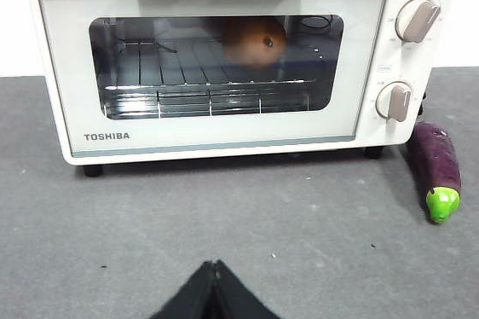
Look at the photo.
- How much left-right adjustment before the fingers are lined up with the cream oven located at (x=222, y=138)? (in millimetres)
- Right 9 mm
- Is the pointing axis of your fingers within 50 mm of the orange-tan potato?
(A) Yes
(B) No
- (B)
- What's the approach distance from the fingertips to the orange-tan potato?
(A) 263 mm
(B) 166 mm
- (A)
